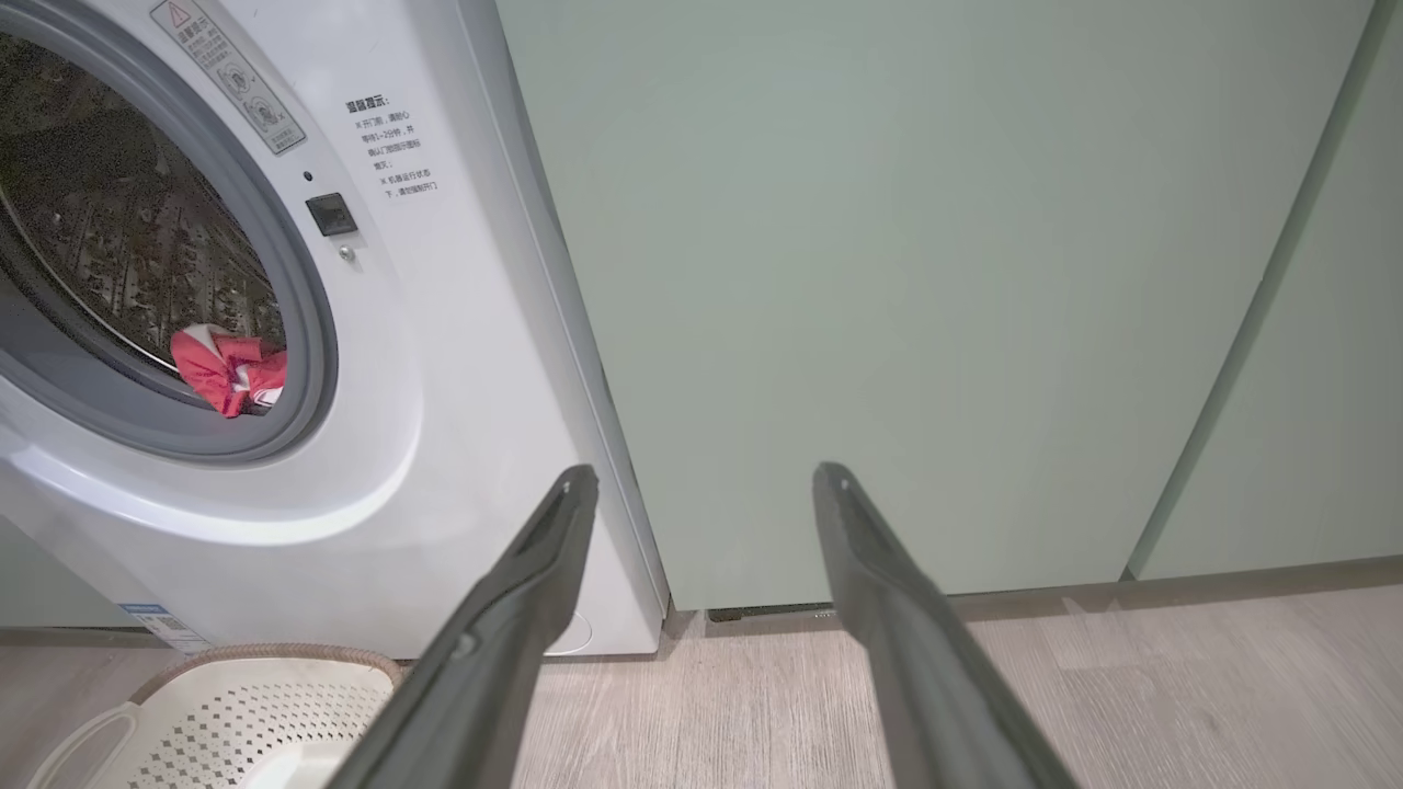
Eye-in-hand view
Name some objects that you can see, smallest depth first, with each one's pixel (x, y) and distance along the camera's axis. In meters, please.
1. white washing machine: [355, 189], 0.304 m
2. light green cabinet: [997, 265], 0.318 m
3. red and white cloth: [227, 369], 0.485 m
4. white plastic laundry basket: [286, 716], 0.543 m

